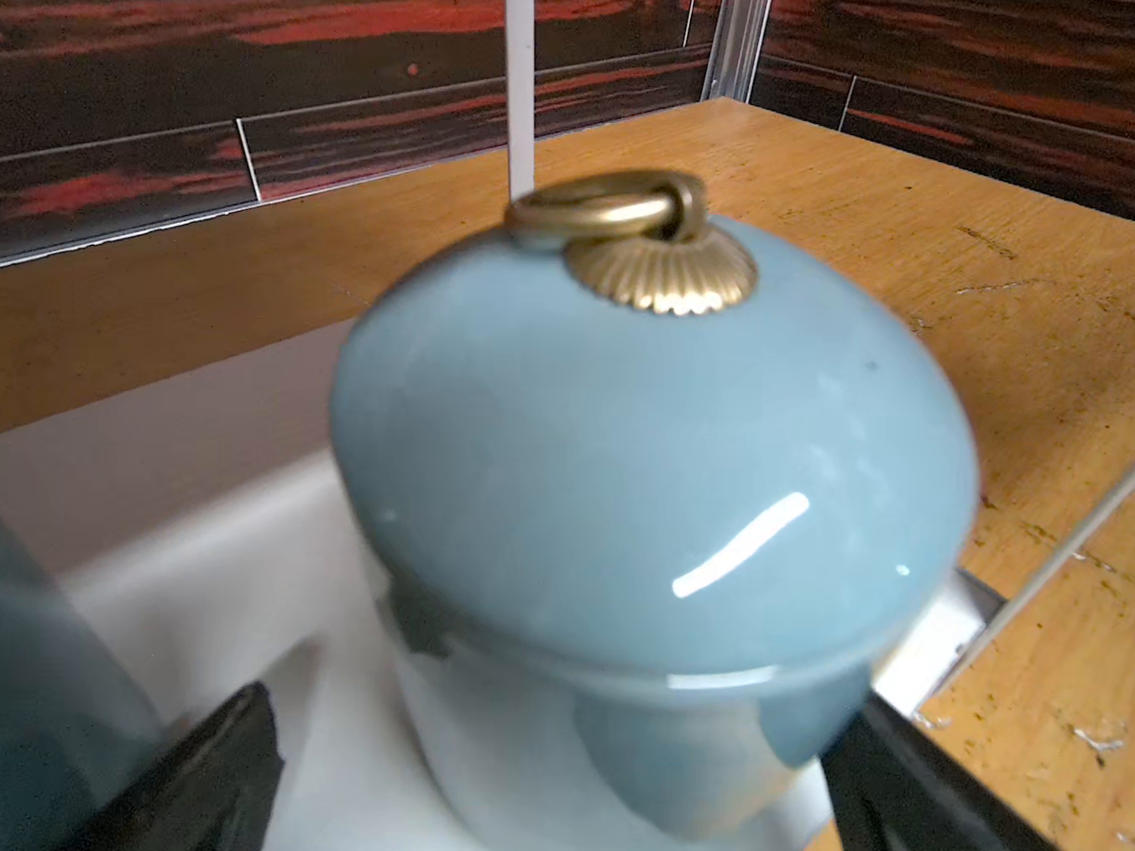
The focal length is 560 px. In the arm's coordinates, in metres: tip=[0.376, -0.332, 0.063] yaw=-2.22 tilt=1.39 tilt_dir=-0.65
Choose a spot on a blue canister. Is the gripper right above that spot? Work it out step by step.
Blue canister: at (651, 440)
Going straight down, the gripper lands at: (541, 708)
Gap right in the picture ≈ 0.008 m
Gap up in the picture ≈ -0.008 m (as if seen from straight overhead; perspective puts the point's pixel above the landing spot)
Picture right, in the arm's axes = (cos(yaw), sin(yaw)) = (cos(-2.22), sin(-2.22)) = (-0.605, -0.797)
Picture up, in the arm's axes = (-sin(yaw), cos(yaw)) = (0.797, -0.605)
Move = gap right × picture right + gap up × picture up = 0.008 × (-0.605, -0.797) + (-0.008) × (0.797, -0.605) = (-0.011, -0.002) m
New position = tip + move = (0.376, -0.332) + (-0.011, -0.002) = (0.365, -0.334) m
Length of the move = √((-0.011)² + (-0.002)²) = 0.011 m
Lined up (within 0.02 m)? 0.011 < 0.02, so yes
